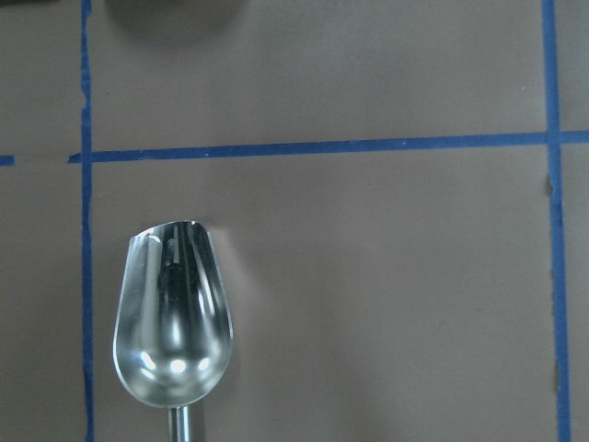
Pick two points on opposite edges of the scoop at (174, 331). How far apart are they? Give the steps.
True size ≈ 9.6 cm
Edge pixels: (115, 331), (232, 331)
Size in the image = 232 − 115 = 117 px
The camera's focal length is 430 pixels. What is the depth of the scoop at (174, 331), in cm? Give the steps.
Distance from the camera = focal length × true size ÷ size in the image = 430 × 9.6 ÷ 117 = 35.3 cm
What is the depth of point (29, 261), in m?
0.39
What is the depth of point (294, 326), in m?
0.36
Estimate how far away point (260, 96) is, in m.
0.37
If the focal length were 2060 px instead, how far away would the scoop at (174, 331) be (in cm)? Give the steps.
Distance from the camera = focal length × true size ÷ size in the image = 2060 × 9.6 ÷ 117 = 169.0 cm
